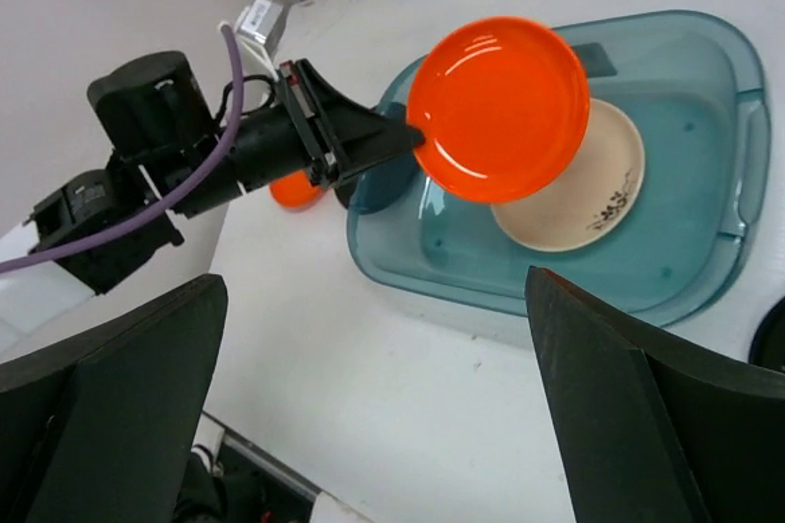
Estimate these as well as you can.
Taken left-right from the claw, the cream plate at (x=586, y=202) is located 7.1 inches to the right.
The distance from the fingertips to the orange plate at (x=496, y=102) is 12.7 inches.
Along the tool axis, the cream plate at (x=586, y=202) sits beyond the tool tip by 9.2 inches.
